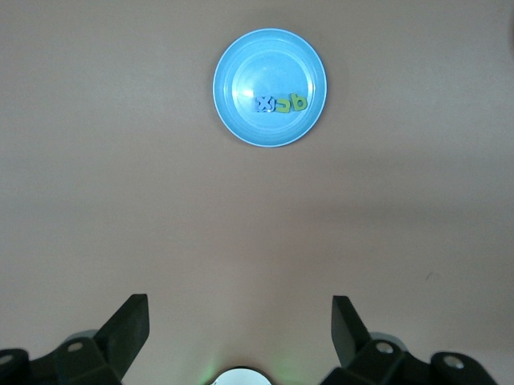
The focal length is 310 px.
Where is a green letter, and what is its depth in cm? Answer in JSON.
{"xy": [299, 100], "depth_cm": 56.2}
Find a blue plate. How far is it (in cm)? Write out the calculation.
Location: (270, 78)
Opposite edges: (269, 29), (269, 146)
Apparent size = 146 − 29 = 117 px
Physical size ≈ 19.7 cm
Depth = focal length × physical size / apparent size = 310 × 19.7 / 117 = 52.2 cm
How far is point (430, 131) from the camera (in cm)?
57.3
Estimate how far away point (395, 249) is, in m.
0.63
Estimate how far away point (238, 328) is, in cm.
68.9
